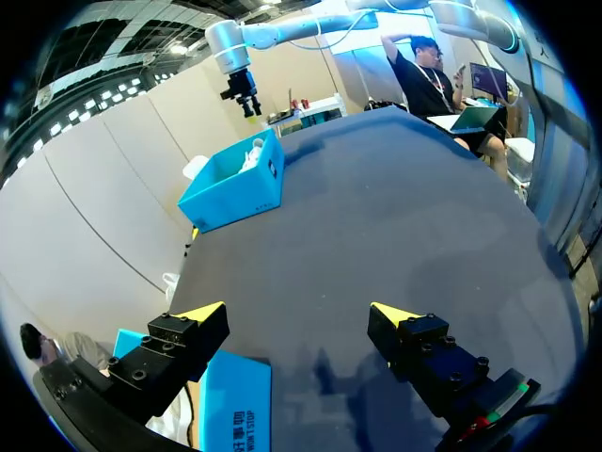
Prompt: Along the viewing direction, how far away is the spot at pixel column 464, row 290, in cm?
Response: Its depth is about 22.7 centimetres.

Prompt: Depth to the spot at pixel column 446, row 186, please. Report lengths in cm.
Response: Maybe 37.8 centimetres.

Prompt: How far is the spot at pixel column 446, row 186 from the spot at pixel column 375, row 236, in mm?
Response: I'd say 237 millimetres.

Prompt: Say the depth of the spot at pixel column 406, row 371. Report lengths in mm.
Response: The spot at pixel column 406, row 371 sits about 58 millimetres away.

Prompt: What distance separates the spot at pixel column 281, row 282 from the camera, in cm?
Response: Roughly 38.0 centimetres from the viewpoint.

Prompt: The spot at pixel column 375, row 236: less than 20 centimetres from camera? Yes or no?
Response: No.

